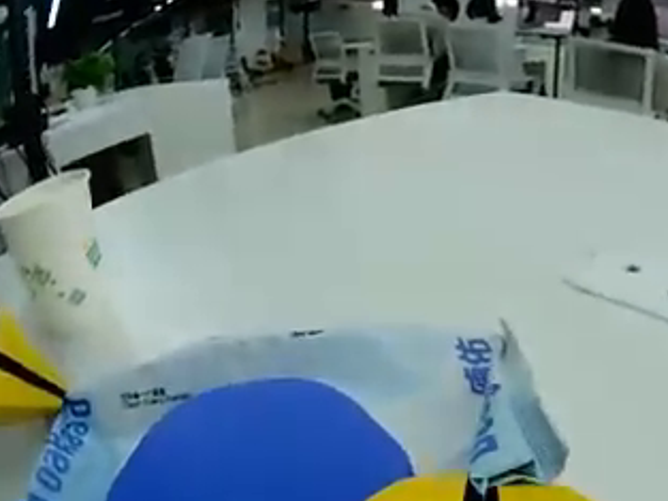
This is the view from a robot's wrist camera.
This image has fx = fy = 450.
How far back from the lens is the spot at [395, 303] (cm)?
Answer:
24.2
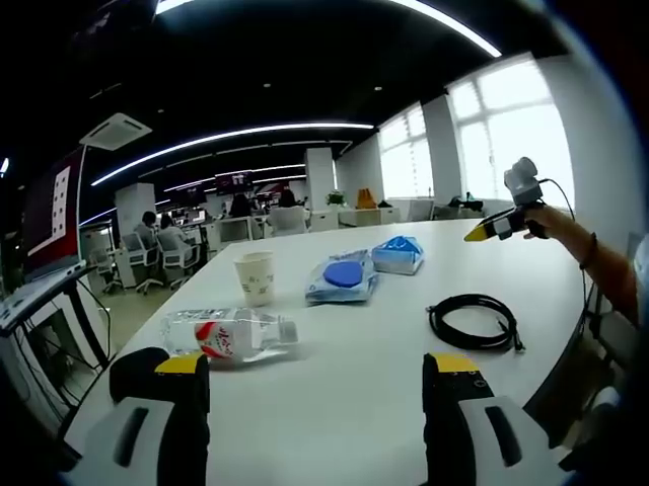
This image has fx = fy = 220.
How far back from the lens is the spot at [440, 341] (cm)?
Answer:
21.5
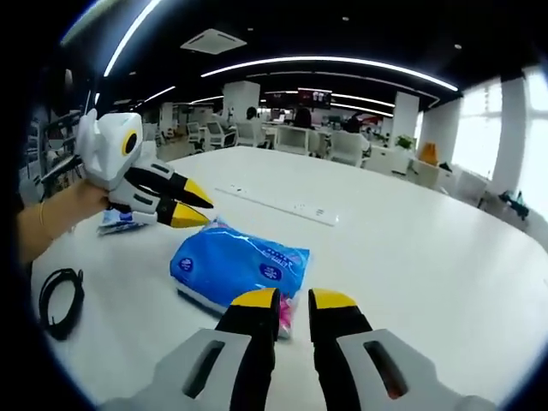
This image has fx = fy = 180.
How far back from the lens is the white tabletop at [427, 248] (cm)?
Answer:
27.1
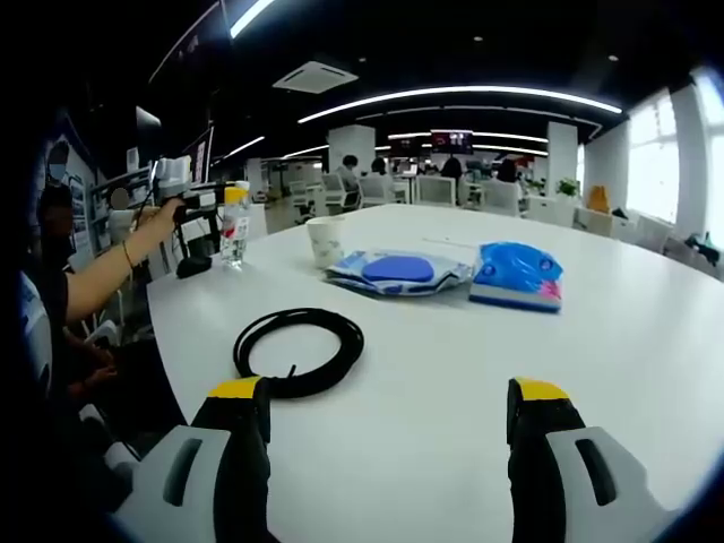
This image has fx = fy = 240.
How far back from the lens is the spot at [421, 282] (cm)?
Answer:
31.9
